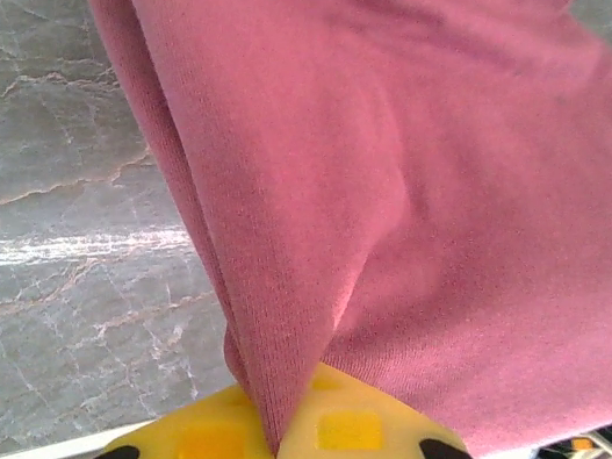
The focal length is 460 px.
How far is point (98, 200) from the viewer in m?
0.16

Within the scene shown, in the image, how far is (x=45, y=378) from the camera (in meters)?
0.18

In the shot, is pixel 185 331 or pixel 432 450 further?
pixel 185 331

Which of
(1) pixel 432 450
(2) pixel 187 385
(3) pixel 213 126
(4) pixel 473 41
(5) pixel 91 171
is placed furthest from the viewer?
(2) pixel 187 385

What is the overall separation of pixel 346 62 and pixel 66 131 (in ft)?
0.32

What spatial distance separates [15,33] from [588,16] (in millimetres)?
266

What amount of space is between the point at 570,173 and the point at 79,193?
0.604 feet

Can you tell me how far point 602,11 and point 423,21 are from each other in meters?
0.14

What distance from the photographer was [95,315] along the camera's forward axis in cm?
17.8

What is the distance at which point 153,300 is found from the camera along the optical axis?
18.8 cm

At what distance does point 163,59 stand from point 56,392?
0.15m

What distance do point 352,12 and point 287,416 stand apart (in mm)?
138

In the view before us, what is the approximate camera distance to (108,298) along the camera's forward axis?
0.18 meters

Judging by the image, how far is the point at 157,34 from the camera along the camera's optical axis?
0.10 metres

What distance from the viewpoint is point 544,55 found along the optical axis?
0.653 feet

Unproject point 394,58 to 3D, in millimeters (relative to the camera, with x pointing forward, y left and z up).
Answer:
(170, -33, 63)

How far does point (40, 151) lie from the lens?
147mm

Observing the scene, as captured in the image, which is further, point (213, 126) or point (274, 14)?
point (274, 14)

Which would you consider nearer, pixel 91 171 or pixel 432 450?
pixel 432 450

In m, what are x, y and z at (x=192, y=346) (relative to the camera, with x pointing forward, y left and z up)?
(0.205, 0.052, -0.053)

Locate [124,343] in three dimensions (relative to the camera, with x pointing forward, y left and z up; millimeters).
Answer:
(189, 77, -48)

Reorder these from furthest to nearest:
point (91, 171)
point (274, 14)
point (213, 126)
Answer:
point (91, 171), point (274, 14), point (213, 126)

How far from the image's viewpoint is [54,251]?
0.16 metres
